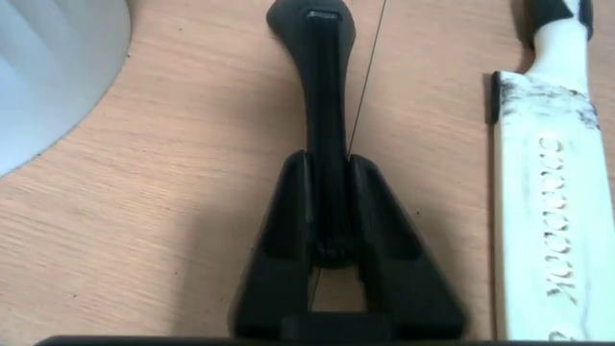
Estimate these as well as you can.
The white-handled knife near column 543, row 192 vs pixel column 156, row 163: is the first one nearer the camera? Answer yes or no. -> yes
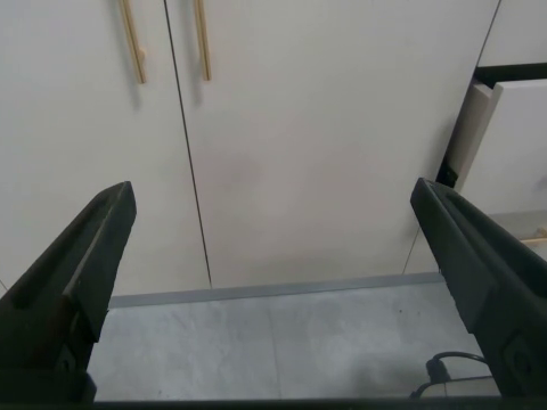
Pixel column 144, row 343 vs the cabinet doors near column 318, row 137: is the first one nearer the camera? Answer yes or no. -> no
